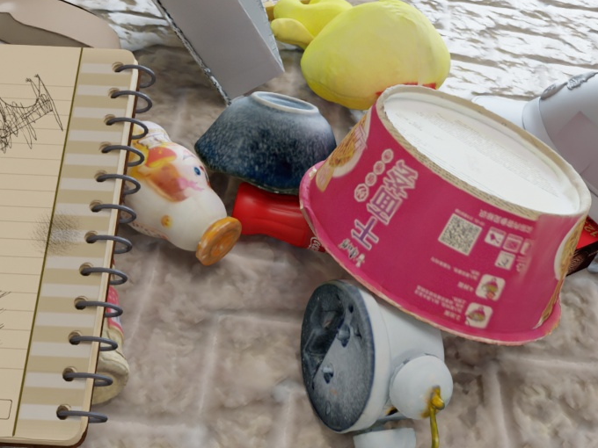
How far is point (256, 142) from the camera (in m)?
0.550
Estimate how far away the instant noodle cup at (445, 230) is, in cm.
49.1
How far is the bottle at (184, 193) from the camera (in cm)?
53.2
